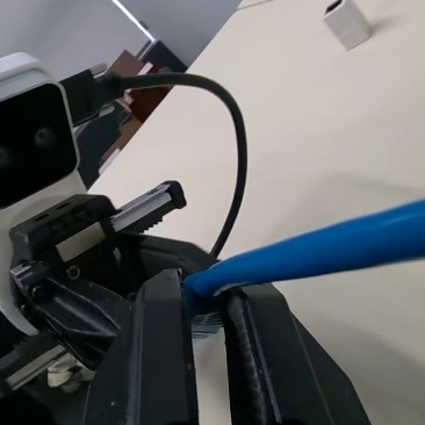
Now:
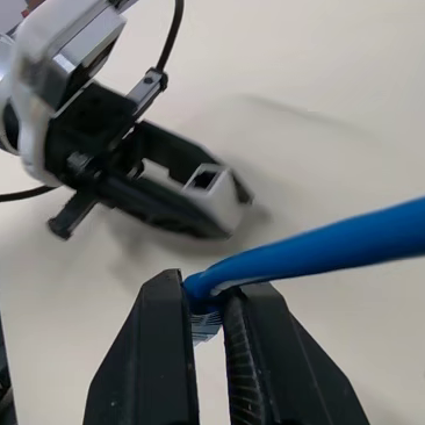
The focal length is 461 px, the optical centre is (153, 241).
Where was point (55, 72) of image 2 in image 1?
moved
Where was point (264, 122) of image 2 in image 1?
[366, 137]
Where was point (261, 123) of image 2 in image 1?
[364, 139]
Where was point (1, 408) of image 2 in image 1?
out of view
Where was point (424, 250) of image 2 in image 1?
on the gripper
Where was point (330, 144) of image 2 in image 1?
out of view
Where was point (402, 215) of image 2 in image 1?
on the gripper
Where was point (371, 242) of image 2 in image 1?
on the gripper
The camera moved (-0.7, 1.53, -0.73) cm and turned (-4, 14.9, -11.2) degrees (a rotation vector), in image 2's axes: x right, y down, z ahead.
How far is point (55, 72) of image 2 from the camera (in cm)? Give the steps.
In image 1: it moved, so can't triangulate
Depth ≈ 18.3 cm
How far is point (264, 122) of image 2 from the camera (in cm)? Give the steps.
In image 1: (366, 137)
Lens distortion: small
With the camera's turn undone = (366, 137) rotated by (4, -14.9, 11.2) degrees = (254, 142)
Shift in y = 142 - 122 = 20 px
Pixels from centre = 142 - 241 = -99 px
Depth = (focal length · move down - pixels from centre · move ahead) / shift = (461 · 1.53 - (-99) · (-0.73)) / 20 = (705.33 - 72.27) / 20 = 633.06 / 20 = 31.7 cm
